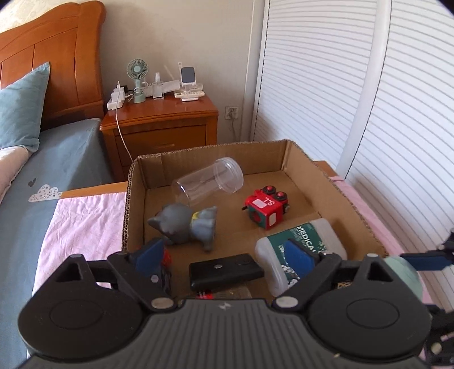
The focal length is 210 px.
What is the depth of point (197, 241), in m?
0.24
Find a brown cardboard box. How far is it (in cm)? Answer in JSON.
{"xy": [281, 164], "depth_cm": 36.5}
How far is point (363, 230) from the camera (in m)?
0.20
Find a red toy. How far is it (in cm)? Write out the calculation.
Pixel: (267, 206)
Edges: (254, 221), (277, 191)
Size in pixels = sqrt((277 - 254)^2 + (221 - 191)^2) = 38 px
Physical size: about 5.0 cm
Distance = focal length * physical size / size in pixels = 210 * 5.0 / 38 = 27.6 cm
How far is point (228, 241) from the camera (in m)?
0.25
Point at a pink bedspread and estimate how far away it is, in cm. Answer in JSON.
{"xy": [85, 226], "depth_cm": 26.6}
